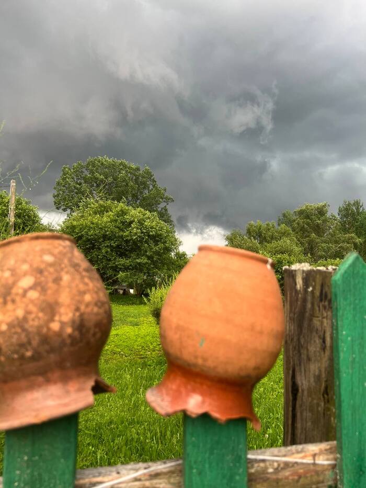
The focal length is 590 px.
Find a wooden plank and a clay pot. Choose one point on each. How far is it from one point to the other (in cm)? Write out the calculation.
Wooden plank: at (308, 356), depth ≈ 100.4 cm
Clay pot: at (218, 335), depth ≈ 76.8 cm
Difference in the image plane ≈ 18.2 cm
Depth difference = 100.4 - 76.8 = 23.6 cm
Distance = √(difference in the image plane² + depth difference²) = √(18.2² + 23.6²) = 29.8 cm
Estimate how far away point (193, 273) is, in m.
0.805
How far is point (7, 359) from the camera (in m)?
0.754
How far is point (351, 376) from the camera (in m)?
0.893
